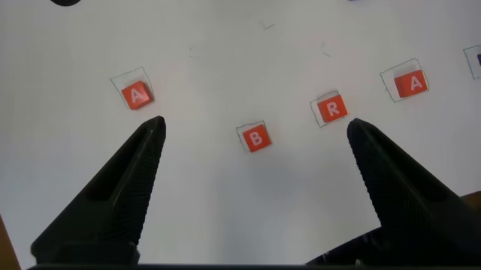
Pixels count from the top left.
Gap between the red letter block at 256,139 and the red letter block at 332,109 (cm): 8.0 cm
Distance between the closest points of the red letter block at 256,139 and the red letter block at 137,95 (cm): 13.1 cm
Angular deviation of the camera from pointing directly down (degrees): 2°
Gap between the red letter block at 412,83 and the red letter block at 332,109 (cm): 8.1 cm
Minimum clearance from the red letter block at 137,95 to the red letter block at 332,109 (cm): 22.8 cm
